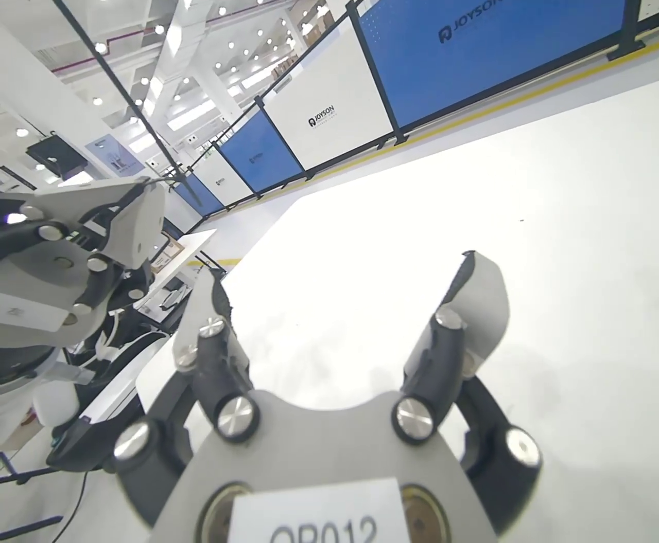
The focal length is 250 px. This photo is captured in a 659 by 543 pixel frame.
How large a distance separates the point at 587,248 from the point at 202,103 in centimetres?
676.8

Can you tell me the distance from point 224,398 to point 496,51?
7.938 ft

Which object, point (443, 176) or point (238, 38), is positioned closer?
point (443, 176)

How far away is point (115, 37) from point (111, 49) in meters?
0.20

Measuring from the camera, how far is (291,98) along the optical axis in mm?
2493

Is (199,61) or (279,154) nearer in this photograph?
(279,154)

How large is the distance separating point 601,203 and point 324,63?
2591 mm

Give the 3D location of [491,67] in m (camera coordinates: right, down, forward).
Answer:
(1.139, -1.373, 1.674)

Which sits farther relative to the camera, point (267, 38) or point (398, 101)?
point (267, 38)

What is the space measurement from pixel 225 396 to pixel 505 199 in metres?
0.32

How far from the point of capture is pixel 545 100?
1.46 m

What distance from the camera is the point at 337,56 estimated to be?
202.8 centimetres

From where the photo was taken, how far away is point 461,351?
0.07m

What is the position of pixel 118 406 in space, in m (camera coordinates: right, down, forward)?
(-1.094, 0.758, 1.150)

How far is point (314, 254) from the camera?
1.341 ft

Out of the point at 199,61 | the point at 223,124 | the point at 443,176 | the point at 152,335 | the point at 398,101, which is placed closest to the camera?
the point at 443,176

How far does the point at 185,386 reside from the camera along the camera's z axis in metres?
0.07

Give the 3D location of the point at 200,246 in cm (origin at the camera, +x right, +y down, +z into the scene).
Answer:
(-78.3, -7.2, 135.3)

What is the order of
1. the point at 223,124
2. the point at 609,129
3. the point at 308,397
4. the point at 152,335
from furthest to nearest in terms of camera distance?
1. the point at 223,124
2. the point at 152,335
3. the point at 609,129
4. the point at 308,397

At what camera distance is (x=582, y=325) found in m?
0.15

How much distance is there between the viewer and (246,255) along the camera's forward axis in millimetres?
583

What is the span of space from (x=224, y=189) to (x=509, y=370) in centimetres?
469.2

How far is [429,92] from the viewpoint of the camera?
1.94 metres
